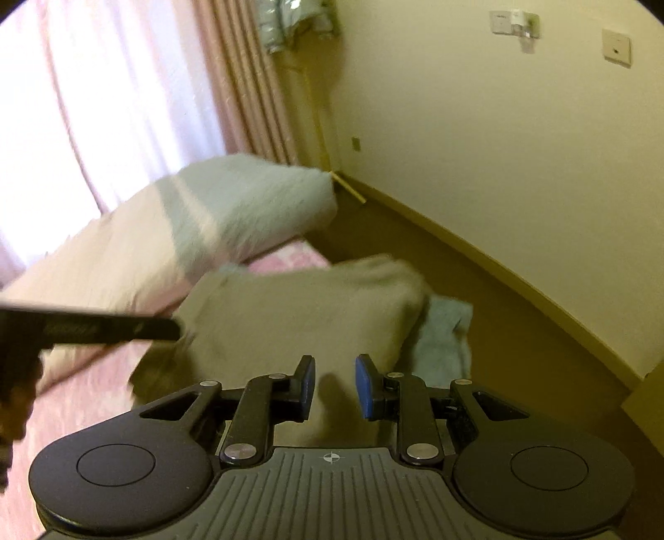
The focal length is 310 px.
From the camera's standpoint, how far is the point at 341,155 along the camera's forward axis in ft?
5.591

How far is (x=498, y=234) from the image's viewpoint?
105.1 centimetres

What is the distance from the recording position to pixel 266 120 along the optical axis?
4.760ft

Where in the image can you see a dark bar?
[104,328]

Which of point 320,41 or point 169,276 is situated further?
point 320,41

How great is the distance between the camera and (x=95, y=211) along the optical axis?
1232 millimetres

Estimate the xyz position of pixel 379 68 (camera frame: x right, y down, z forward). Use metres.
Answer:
(0.213, -0.964, 1.117)

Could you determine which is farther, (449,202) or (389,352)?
(449,202)

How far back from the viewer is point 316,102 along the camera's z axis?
1.501m

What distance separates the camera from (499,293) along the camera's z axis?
1.107m

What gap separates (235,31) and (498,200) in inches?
56.56

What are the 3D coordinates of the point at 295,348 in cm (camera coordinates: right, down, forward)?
(-2.4, 4.2, 20.3)

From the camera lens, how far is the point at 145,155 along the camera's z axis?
4.116ft

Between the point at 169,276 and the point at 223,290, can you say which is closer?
the point at 223,290

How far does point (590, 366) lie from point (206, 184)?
4.685ft

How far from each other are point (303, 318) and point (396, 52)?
4.169 feet

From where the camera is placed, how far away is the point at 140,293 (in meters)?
0.560

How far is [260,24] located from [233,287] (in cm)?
146.4
